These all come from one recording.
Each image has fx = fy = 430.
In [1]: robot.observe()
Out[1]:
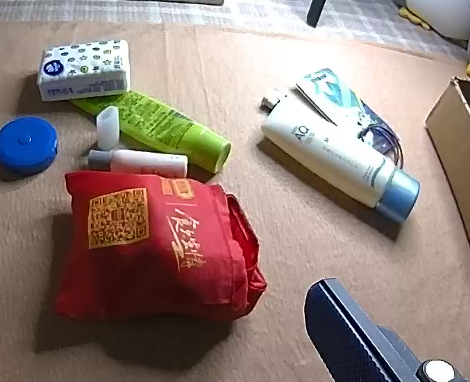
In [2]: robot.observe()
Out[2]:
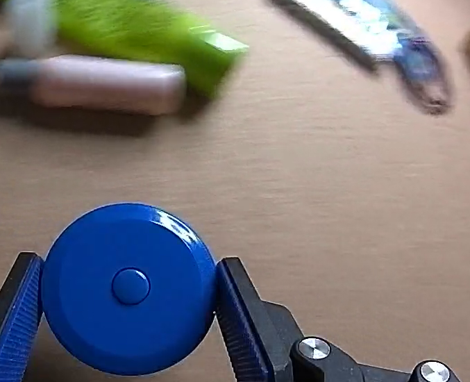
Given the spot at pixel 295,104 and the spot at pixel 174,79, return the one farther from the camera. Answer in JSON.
{"value": "spot at pixel 295,104"}

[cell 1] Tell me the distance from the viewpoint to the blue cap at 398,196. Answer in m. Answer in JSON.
{"value_m": 0.335}

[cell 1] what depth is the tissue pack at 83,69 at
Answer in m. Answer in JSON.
{"value_m": 0.319}

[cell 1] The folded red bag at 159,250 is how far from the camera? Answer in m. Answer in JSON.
{"value_m": 0.236}

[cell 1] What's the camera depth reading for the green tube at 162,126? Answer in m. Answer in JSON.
{"value_m": 0.333}

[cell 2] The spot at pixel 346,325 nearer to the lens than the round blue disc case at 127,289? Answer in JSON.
{"value": false}

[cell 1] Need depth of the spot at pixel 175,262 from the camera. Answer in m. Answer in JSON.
{"value_m": 0.235}

